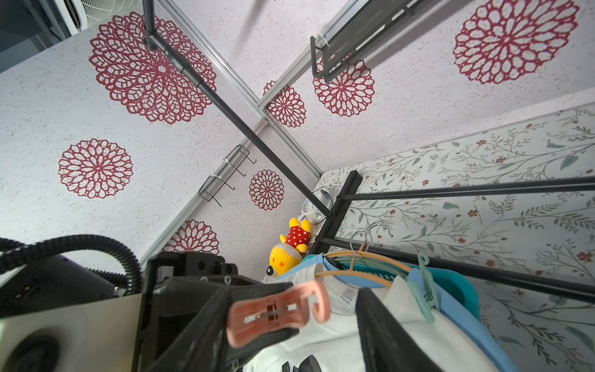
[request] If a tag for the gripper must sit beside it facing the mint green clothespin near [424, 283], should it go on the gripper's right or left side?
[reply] Right.
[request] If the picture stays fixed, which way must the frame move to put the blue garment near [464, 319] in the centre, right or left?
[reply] Right.
